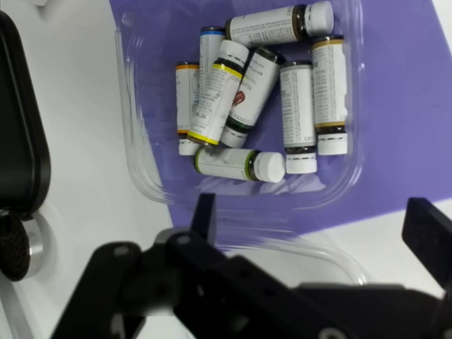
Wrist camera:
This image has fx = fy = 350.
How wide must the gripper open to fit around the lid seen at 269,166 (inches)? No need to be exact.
1 inch
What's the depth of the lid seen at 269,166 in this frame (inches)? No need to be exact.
10 inches
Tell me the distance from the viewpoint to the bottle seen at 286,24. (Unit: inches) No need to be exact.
10 inches
